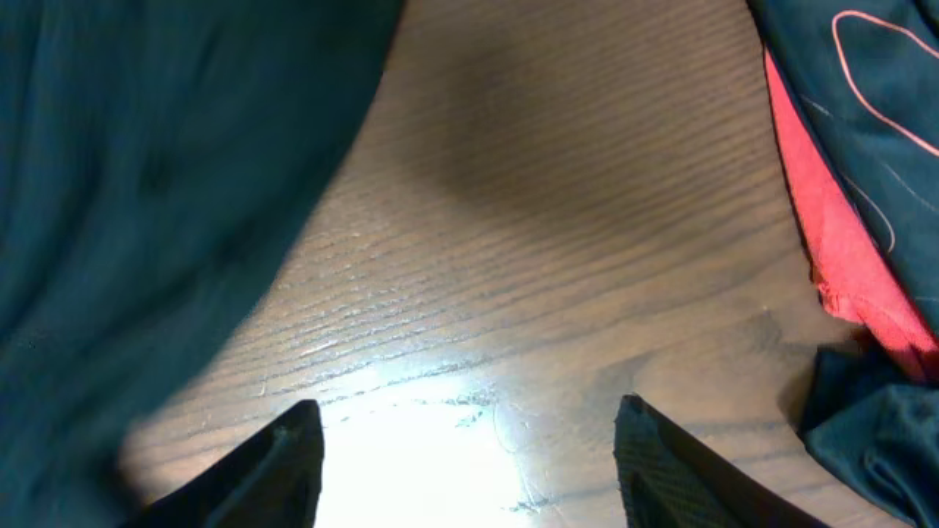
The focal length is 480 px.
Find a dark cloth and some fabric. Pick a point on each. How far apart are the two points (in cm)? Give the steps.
Dark cloth: at (869, 430), depth ≈ 19.5 cm
Fabric: at (866, 299), depth ≈ 19.4 cm
Difference in the image plane ≈ 5.4 cm
Depth difference = 19.5 − 19.4 = 0.1 cm
Total distance = √(difference in the image plane² + depth difference²) = √(5.4² + 0.1²) = 5.4 cm
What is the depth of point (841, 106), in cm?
18.7
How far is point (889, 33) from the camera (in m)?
0.188
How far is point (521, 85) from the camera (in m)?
0.203
